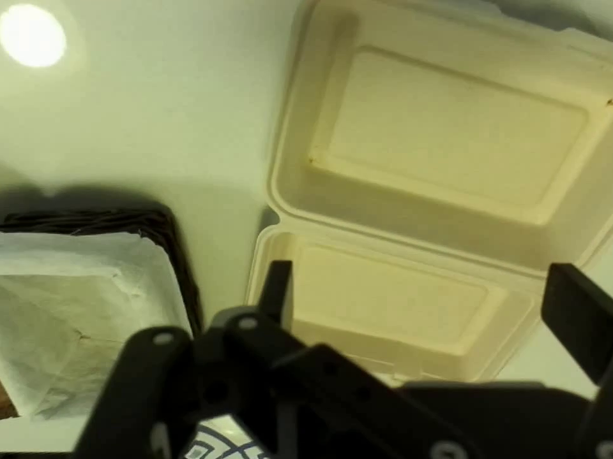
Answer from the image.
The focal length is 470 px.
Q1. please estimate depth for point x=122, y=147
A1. It's about 354 millimetres away.

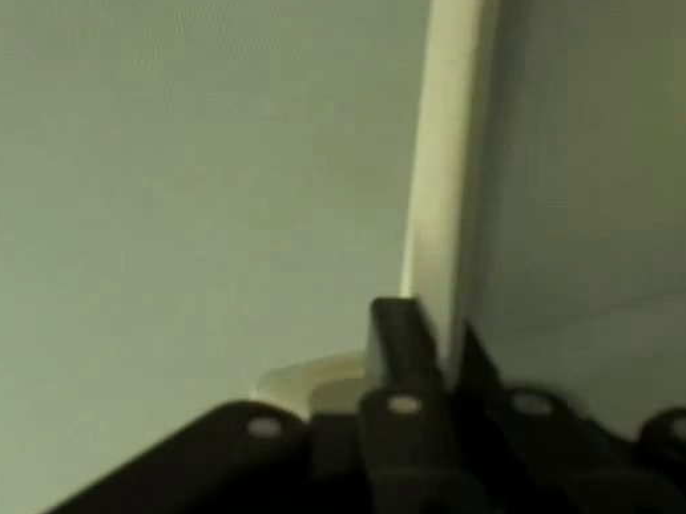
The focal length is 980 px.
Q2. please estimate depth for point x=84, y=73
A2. It's about 774 millimetres away.

